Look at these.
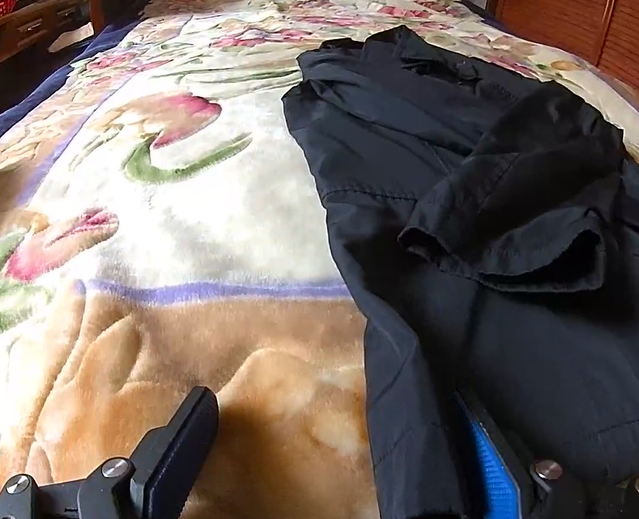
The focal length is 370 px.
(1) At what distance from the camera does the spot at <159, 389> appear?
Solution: Roughly 114 millimeters.
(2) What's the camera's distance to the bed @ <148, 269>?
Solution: The depth is 172 millimeters.
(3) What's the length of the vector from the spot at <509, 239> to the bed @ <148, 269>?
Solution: It's about 177 millimeters.
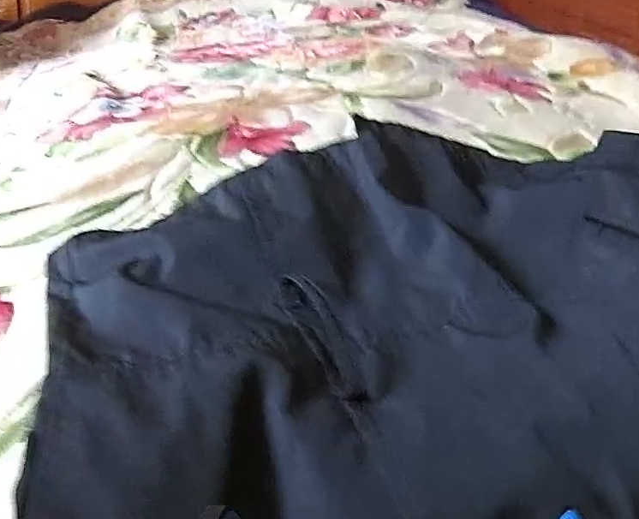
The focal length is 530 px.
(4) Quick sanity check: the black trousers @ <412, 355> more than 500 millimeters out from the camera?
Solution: Nope
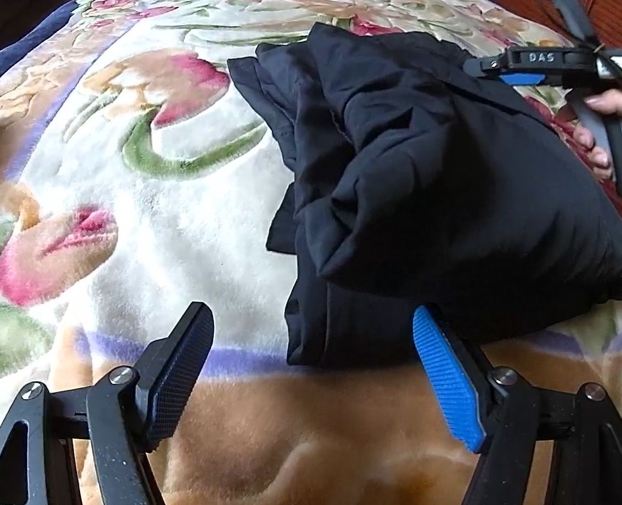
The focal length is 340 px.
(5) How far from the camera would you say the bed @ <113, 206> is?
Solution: Somewhere near 173 millimeters.
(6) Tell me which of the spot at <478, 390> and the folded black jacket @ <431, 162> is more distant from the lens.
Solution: The folded black jacket @ <431, 162> is further away.
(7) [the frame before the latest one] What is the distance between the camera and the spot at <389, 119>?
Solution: 531 millimeters, roughly.
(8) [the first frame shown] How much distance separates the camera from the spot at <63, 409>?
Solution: Roughly 103 millimeters from the viewpoint.
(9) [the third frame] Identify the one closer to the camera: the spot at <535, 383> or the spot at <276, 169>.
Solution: The spot at <535, 383>, by the look of it.
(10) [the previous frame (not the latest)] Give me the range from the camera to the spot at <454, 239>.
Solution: 280 millimeters from the camera.
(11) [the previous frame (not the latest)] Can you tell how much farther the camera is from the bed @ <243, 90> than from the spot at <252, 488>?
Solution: The bed @ <243, 90> is 480 millimeters farther back.
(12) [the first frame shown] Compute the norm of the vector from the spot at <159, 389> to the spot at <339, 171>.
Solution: The distance is about 159 millimeters.
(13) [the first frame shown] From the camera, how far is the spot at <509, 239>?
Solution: Close to 162 millimeters.
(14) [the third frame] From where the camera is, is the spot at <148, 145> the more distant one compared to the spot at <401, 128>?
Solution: Yep
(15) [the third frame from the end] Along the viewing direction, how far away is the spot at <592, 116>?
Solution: Depth: 367 millimeters.
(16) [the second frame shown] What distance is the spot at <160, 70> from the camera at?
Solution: It's about 769 millimeters away.
